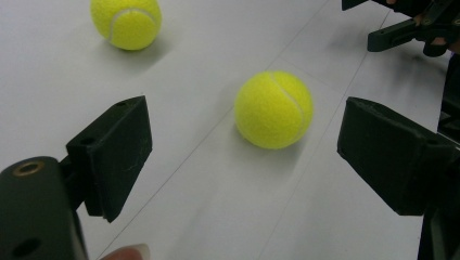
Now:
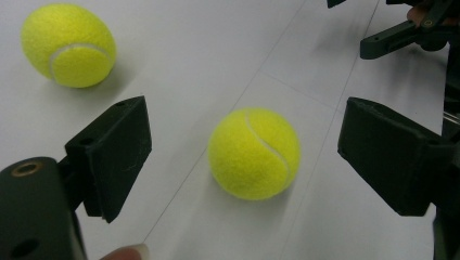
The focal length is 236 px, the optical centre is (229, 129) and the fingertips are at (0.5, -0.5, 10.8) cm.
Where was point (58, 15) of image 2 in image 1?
out of view
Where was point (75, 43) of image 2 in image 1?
[134, 8]
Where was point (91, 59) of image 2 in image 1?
[144, 23]
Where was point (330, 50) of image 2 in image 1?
[341, 48]
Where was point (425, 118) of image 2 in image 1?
[424, 115]
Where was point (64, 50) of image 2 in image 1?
[125, 12]
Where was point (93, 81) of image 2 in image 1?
[141, 45]
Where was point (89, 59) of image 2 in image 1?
[142, 23]
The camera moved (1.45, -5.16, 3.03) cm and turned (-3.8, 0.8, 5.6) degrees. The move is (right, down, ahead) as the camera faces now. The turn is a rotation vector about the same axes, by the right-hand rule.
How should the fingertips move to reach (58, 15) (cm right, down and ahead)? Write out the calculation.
Same point in image 1: out of view, so can't triangulate
Depth ≈ 17.2 cm
Right of the camera ≈ -12.7 cm
Down from the camera ≈ -8.4 cm
Offset = (right, down, depth) - fingertips = (-12.7, -8.4, 17.2) - (0.5, -0.5, 10.8) = (-13.2, -7.9, 6.4) cm
If I closed now, would that point be between the fingertips? no
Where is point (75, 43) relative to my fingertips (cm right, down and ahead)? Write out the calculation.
Same point in image 1: (134, 8)
Lens distortion: small
Corrected for the turn = (134, 8) rotated by (3.8, -0.8, -5.6) degrees = (114, -3)
Parallax in y = -3 - 43 = -46 px
Pixels from centre = -3 - 129 = -132 px
Depth = (focal length * move down - pixels from centre * move ahead) / parallax = (236 * (-5.16) - (-132) * 3.03) / (-46) = (-1217.76 - (-399.96)) / (-46) = -817.8 / (-46) = 17.8 cm
Right of the camera ≈ -11.8 cm
Down from the camera ≈ -6.6 cm
Offset = (right, down, depth) - fingertips = (-11.8, -6.6, 17.8) - (0.5, -0.5, 10.8) = (-12.3, -6.1, 7.0) cm
If I closed now, would that point be between the fingertips? no
